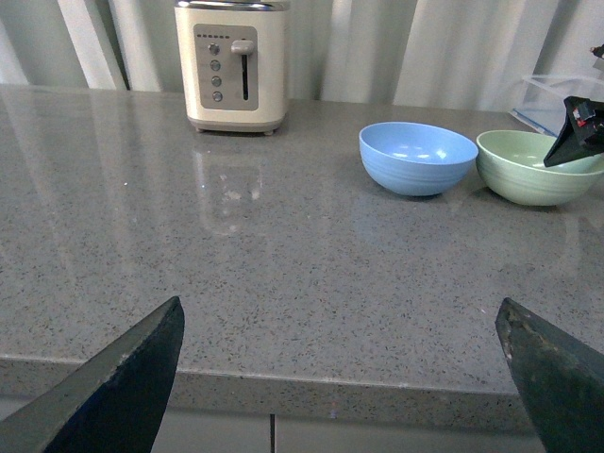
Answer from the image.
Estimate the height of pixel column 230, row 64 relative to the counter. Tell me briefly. Its height is 0.106 m.
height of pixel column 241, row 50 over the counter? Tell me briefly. It's 0.126 m up.
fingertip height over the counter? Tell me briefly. I'd estimate 0.123 m.
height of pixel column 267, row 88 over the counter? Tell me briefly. It's 0.076 m up.
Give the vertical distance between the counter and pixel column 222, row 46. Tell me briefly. It's 0.129 m up.
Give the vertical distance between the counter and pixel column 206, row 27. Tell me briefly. It's 0.151 m up.
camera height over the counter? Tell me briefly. The camera is at 0.195 m.
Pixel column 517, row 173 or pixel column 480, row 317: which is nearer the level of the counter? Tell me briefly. Pixel column 480, row 317 is lower.
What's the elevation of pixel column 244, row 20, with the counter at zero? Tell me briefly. Its height is 0.161 m.
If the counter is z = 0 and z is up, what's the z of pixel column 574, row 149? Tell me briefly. It's 0.061 m up.
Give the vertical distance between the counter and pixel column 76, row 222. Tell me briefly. Its height is 0.000 m.
